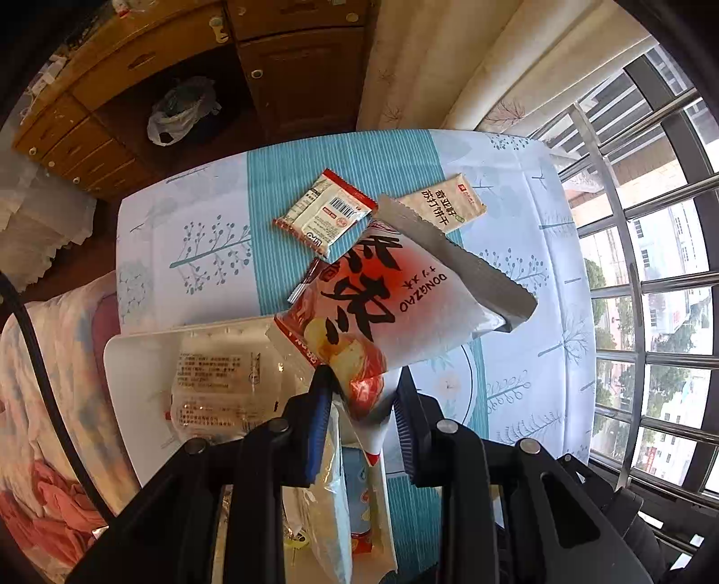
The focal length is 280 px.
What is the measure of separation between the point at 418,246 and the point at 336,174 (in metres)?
0.204

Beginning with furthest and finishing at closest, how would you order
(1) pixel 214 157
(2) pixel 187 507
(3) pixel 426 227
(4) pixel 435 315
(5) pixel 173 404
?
(1) pixel 214 157
(5) pixel 173 404
(3) pixel 426 227
(4) pixel 435 315
(2) pixel 187 507

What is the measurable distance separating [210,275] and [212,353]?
9.2 cm

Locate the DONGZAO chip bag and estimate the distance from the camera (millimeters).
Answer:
[386, 296], 104 millimeters

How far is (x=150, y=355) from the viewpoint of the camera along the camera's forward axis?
0.258 metres

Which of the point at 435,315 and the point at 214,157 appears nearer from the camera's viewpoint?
the point at 435,315

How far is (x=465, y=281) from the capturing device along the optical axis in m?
0.109

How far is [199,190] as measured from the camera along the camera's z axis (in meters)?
0.275

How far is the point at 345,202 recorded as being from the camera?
0.275 meters

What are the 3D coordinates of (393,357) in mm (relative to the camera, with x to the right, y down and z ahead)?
(14, 19, 99)

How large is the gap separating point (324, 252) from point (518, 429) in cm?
32.8

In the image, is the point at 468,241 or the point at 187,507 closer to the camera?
the point at 187,507

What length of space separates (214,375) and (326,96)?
88.4 cm

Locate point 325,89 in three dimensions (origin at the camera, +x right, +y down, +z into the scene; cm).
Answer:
(-10.0, -67.7, 67.3)

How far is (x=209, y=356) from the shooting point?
23.0 centimetres

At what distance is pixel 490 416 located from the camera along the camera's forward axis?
29.1cm

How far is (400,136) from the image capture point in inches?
11.71

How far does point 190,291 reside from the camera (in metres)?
0.270
